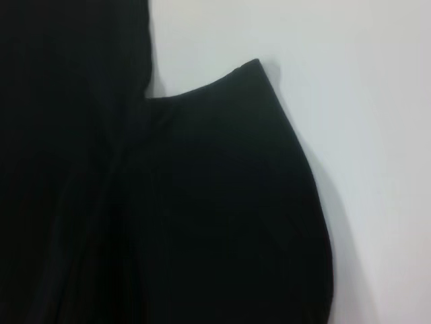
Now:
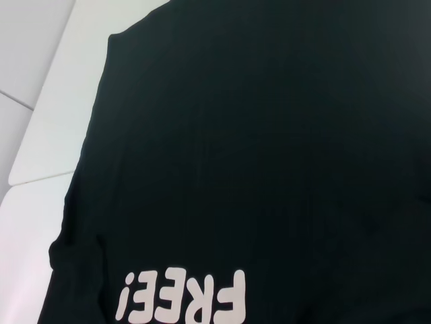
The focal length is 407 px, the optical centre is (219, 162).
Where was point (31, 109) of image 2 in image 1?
out of view
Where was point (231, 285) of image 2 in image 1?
out of view
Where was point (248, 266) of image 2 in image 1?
out of view
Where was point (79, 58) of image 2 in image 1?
out of view
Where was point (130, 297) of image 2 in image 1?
out of view
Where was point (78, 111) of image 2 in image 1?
out of view
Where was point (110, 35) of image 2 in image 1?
out of view
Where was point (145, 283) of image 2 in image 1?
out of view
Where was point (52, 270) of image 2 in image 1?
out of view
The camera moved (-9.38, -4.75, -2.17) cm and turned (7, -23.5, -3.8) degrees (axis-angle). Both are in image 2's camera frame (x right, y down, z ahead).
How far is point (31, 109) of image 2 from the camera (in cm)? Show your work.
Match in image 1: out of view, so can't triangulate
Estimated depth ≈ 86.8 cm
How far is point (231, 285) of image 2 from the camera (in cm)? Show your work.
Match in image 1: out of view, so can't triangulate
Estimated depth ≈ 36.9 cm
